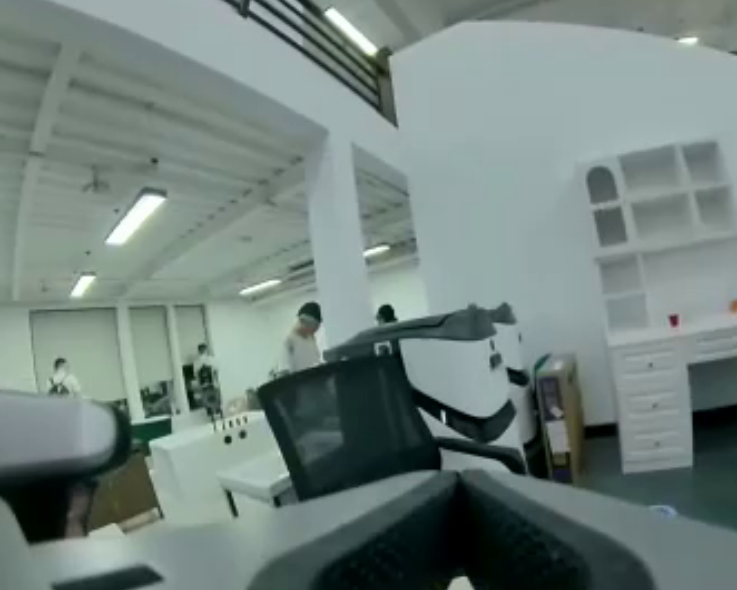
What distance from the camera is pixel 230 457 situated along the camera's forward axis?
3440 millimetres

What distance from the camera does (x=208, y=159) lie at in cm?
252.9

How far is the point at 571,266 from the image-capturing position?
193.2 cm

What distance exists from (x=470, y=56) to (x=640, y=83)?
4.505ft

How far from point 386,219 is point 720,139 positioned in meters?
3.575

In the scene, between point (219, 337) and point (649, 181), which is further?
point (219, 337)

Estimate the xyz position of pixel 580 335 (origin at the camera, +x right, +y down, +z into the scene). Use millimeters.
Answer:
(1378, 266, 1901)

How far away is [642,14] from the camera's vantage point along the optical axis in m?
3.533

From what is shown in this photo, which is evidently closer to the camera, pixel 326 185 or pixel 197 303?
pixel 326 185

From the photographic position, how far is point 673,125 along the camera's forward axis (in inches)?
57.98

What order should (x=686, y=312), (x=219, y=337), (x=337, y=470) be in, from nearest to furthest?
1. (x=337, y=470)
2. (x=686, y=312)
3. (x=219, y=337)

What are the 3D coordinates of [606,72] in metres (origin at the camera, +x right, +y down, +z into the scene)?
(1.582, -1.647, 1.732)

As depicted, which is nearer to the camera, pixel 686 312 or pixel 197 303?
pixel 686 312

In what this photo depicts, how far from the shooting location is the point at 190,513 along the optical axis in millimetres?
2637

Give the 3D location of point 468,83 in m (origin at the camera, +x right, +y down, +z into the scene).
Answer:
(0.725, -1.736, 2.385)

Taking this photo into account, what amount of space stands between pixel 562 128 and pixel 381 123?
1396mm

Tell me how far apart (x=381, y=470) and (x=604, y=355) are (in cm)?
173.7

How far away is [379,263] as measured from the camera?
17.581ft

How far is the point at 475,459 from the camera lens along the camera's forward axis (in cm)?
104.0

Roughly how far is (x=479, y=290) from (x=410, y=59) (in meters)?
2.232

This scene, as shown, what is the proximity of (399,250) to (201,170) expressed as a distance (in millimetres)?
3055

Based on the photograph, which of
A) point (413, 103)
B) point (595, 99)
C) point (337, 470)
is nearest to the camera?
point (337, 470)

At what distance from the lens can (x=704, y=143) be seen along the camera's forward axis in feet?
4.076
